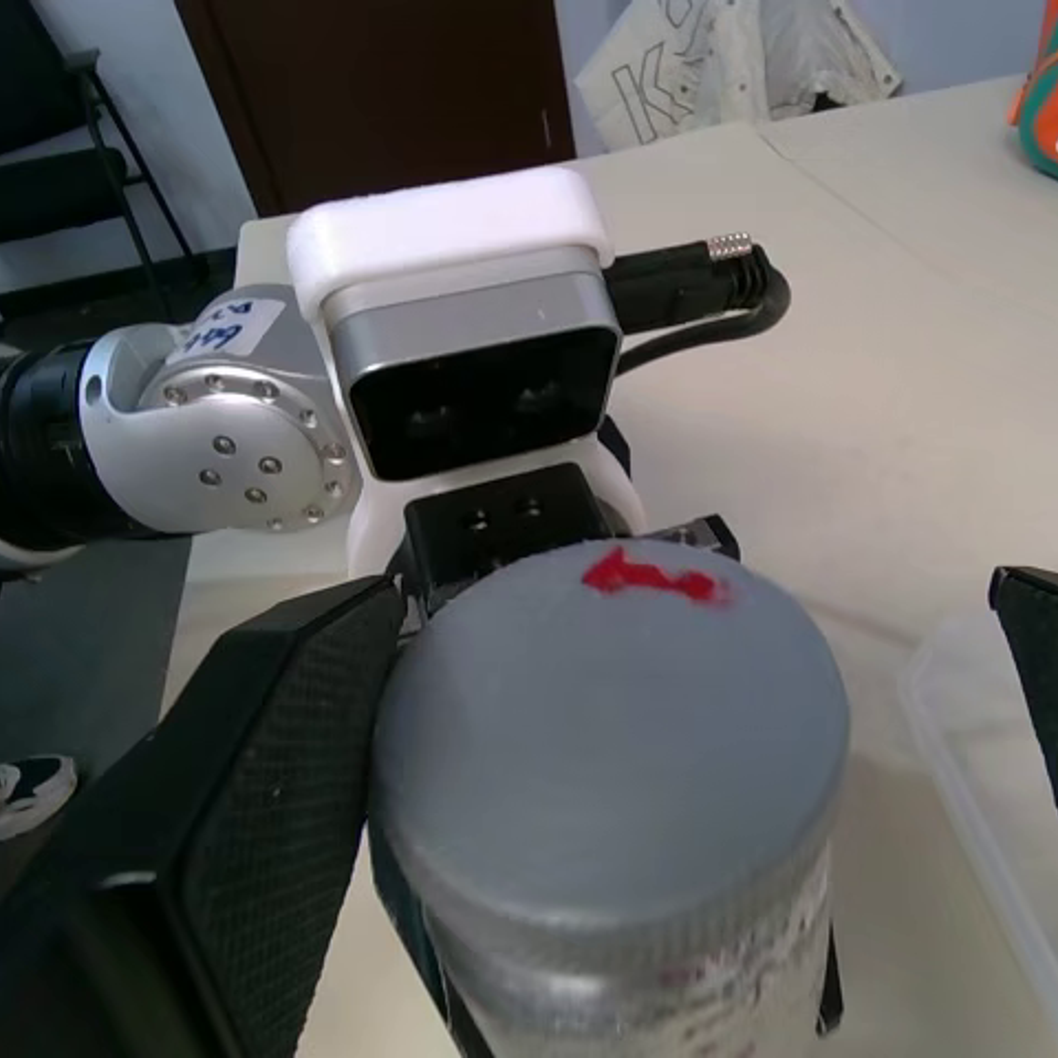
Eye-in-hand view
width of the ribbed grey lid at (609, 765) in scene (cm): 4.6
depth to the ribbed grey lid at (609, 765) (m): 0.081
